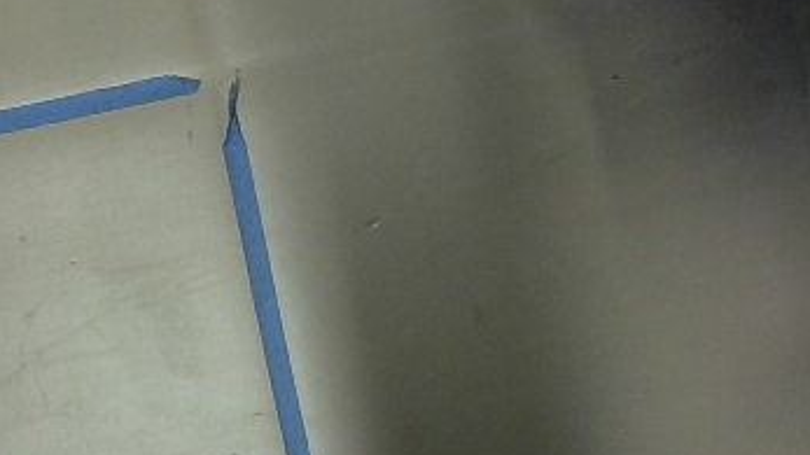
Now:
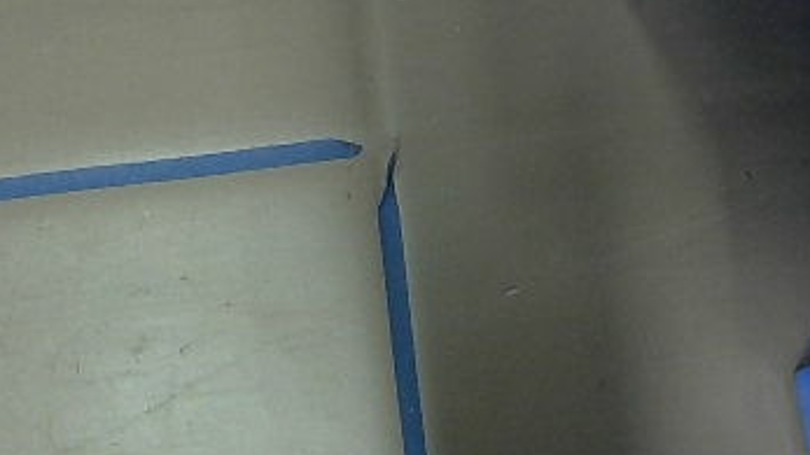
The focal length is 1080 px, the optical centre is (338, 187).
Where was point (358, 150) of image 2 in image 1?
[196, 85]
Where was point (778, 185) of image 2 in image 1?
[649, 86]
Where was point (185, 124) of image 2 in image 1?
[9, 73]
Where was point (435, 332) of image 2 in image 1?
[296, 274]
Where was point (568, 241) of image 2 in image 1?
[430, 165]
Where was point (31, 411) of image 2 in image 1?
out of view
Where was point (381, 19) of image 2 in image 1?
out of view
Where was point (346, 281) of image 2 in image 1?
[197, 227]
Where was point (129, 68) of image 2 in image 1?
out of view
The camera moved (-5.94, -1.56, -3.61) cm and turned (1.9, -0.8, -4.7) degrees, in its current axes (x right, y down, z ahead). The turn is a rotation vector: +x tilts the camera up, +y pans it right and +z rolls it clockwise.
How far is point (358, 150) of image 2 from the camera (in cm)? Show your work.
Match in image 1: (196, 85)
Lens distortion: small
Corrected for the turn = (196, 85) rotated by (-1.9, 0.8, 4.7) degrees = (219, 111)
Parallax in x = 219 - 358 = -139 px
Pixels from centre = 219 - 338 = -119 px
Depth = (focal length × move right - pixels from centre × move ahead) / parallax = (1080 × (-5.94) - (-119) × (-3.61)) / (-139) = (-6415.2 - 429.59) / (-139) = -6844.79 / (-139) = 49.2 cm
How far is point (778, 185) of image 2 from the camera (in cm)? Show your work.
Match in image 1: (649, 86)
Lens distortion: small
Corrected for the turn = (649, 86) rotated by (-1.9, 0.8, 4.7) degrees = (670, 148)
Parallax in x = 670 - 778 = -108 px
Pixels from centre = 670 - 338 = 332 px
Depth = (focal length × move right - pixels from centre × move ahead) / parallax = (1080 × (-5.94) - 332 × (-3.61)) / (-108) = (-6415.2 - (-1198.52)) / (-108) = -5216.68 / (-108) = 48.3 cm
